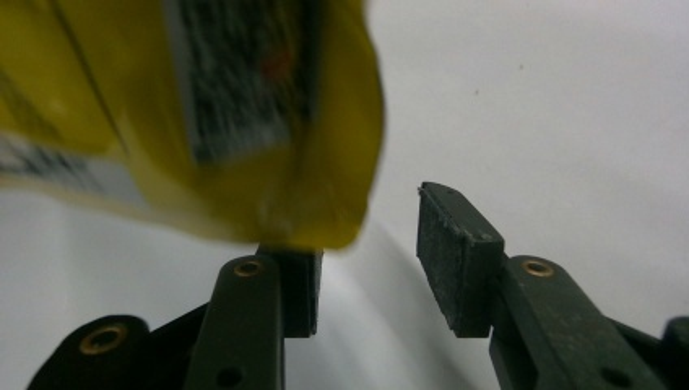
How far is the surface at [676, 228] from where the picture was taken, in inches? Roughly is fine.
4
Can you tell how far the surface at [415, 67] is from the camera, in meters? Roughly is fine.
0.20
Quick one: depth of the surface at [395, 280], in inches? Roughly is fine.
5
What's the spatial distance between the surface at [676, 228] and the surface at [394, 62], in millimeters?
148
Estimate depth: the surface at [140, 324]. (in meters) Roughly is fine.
0.06
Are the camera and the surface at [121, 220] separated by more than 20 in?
No
